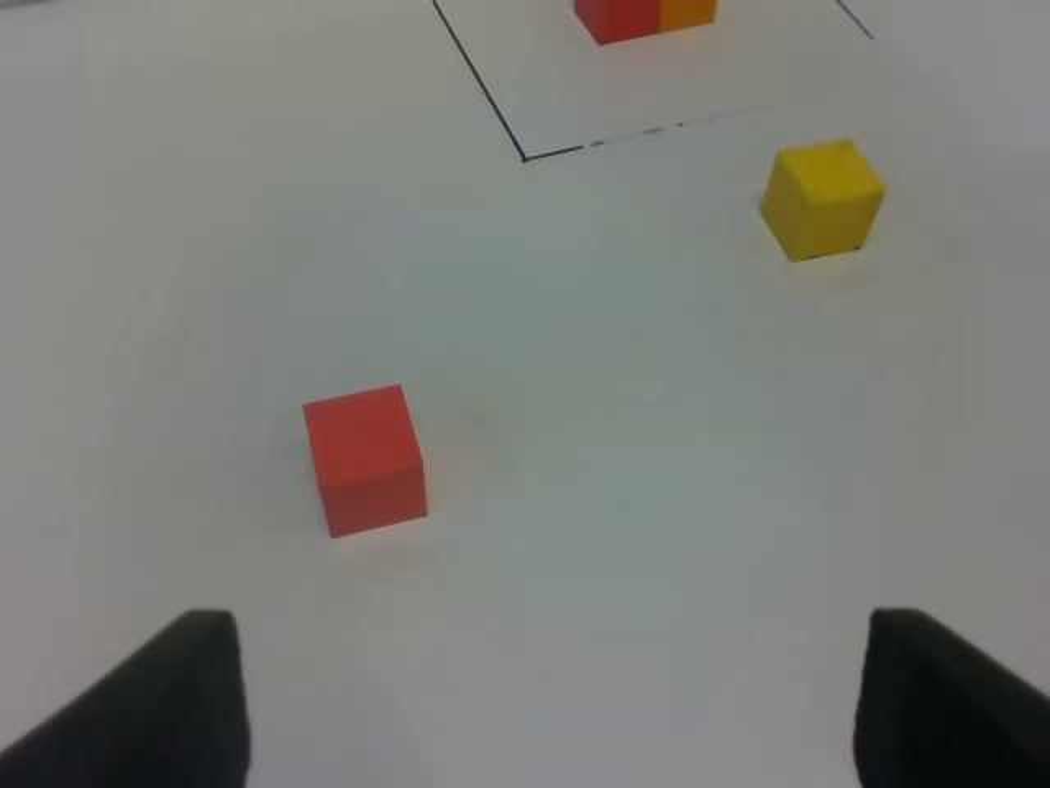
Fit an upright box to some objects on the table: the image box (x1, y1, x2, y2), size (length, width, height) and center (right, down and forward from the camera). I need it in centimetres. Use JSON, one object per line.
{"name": "red cube", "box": [304, 386, 427, 538], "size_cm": [4.2, 3.9, 4.0], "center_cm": [-6.3, 2.9, 40.1]}

